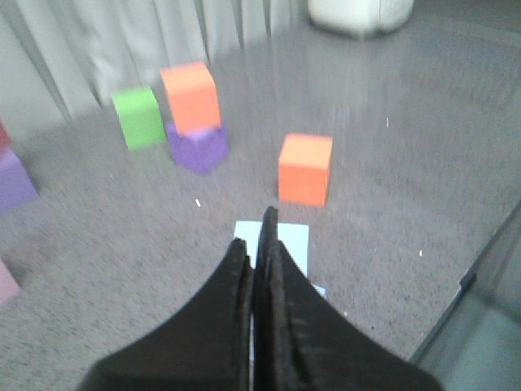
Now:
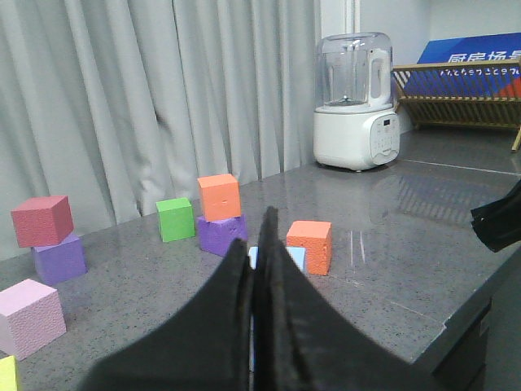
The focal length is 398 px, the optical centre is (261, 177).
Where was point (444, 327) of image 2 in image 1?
[459, 288]
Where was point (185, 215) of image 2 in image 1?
[151, 114]
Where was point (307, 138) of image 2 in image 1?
out of view
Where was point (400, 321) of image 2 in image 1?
[410, 278]
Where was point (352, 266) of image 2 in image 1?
[353, 193]
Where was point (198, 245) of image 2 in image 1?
[171, 156]
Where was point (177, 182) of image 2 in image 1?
[138, 58]
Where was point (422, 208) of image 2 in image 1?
[437, 98]
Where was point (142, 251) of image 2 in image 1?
[104, 162]
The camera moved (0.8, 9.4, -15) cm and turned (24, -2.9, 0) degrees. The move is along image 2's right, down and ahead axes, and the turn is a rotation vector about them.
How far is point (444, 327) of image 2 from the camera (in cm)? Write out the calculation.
Match in image 1: (459, 288)
Lens distortion: small
Without the rotation = (459, 288) rotated by (-24, 2.9, 0) degrees = (540, 514)
Disparity in y = 514 - 327 = 187 px
Pixels from centre = 514 - 177 = 337 px
Depth = (focal length * move down - pixels from centre * move ahead) / disparity = (398 * 9.4 - 337 * (-15)) / 187 = (3741.2 - (-5055)) / 187 = 8796.2 / 187 = 47.0 cm
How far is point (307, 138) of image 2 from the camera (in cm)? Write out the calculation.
Match in image 1: out of view, so can't triangulate
Depth ≈ 121.9 cm
